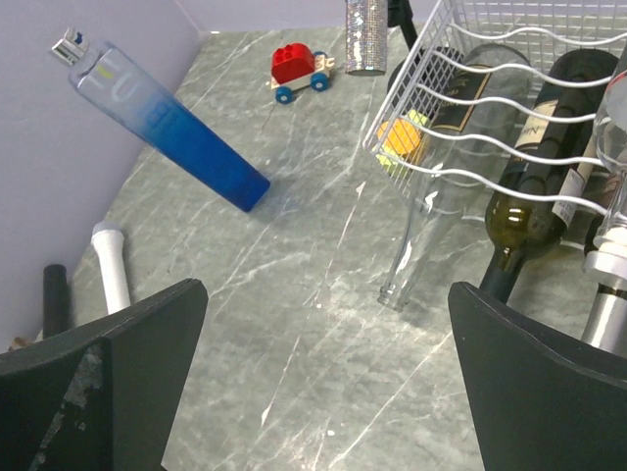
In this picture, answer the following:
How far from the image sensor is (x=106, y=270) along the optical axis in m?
0.702

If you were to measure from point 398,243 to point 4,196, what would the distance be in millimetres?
654

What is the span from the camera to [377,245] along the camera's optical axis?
1.691ft

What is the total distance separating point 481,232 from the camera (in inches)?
18.09

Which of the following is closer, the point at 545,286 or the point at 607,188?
the point at 607,188

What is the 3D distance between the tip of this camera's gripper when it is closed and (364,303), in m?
0.355

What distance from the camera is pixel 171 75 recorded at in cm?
91.5

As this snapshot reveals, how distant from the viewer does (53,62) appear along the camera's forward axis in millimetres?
740

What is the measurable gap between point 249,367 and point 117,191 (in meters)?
0.522

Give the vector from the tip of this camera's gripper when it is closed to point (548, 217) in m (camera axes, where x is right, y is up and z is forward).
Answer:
(0.204, 0.034, 0.213)

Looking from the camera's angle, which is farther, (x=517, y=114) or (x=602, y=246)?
(x=517, y=114)

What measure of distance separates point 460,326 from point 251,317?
45.9 cm

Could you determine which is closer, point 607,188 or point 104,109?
point 607,188

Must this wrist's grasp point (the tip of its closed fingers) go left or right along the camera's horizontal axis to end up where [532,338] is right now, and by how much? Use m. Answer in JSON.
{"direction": "right", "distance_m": 0.043}

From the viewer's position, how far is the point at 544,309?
398 mm

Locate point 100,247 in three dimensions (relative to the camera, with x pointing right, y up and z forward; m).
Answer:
(-0.351, -0.020, 0.722)

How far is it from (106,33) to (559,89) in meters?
0.770

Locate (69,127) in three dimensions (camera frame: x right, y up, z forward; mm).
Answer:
(-435, 193, 782)

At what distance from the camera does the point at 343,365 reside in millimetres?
477

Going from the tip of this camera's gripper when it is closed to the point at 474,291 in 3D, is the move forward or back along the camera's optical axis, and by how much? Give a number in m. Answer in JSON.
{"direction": "back", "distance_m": 0.028}

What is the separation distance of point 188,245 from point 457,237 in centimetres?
41.3

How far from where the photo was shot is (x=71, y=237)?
2.708 ft

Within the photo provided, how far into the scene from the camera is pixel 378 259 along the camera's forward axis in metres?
0.508

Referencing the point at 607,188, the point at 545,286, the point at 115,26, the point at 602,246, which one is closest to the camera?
the point at 602,246

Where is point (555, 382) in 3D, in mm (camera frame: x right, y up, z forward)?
(42, -26, 71)

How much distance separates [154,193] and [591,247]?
0.679 meters

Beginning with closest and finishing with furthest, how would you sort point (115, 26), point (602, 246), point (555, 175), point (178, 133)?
point (602, 246), point (555, 175), point (178, 133), point (115, 26)
